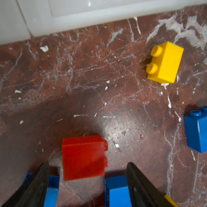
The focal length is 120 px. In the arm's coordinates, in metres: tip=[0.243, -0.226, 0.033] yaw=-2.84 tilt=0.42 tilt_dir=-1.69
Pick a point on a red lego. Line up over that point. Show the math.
Red lego: pixel (84, 157)
Spot straight below the gripper: (84, 161)
Offset right in the picture ≈ -0.001 m
Offset up in the picture ≈ 0.003 m
Picture right, in the arm's axes = (cos(yaw), sin(yaw)) = (cos(-2.84), sin(-2.84)) = (-0.955, -0.297)
Picture up, in the arm's axes = (-sin(yaw), cos(yaw)) = (0.297, -0.955)
Move = offset right × picture right + offset up × picture up = -0.001 × (-0.955, -0.297) + 0.003 × (0.297, -0.955) = (0.002, -0.003) m
New position = tip + move = (0.243, -0.226) + (0.002, -0.003) = (0.245, -0.229) m
Distance to move = √(0.002² + (-0.003)²) = 0.004 m
Lined up before the move (within 0.02 m)? 0.004 < 0.02, so yes
